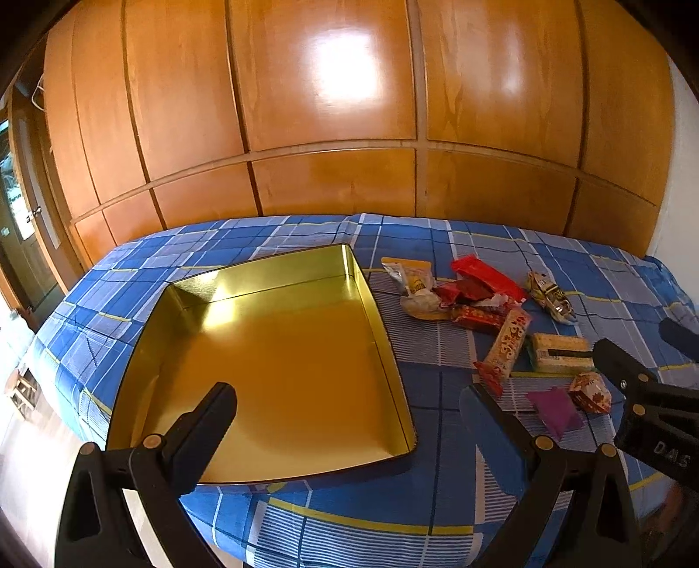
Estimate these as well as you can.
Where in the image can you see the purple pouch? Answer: (555, 411)
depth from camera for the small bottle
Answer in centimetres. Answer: I can't see the small bottle here.
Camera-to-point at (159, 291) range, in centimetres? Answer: 41.3cm.
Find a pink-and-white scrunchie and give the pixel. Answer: I can't answer that: there isn't a pink-and-white scrunchie in the photo.
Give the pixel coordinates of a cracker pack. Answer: (558, 351)
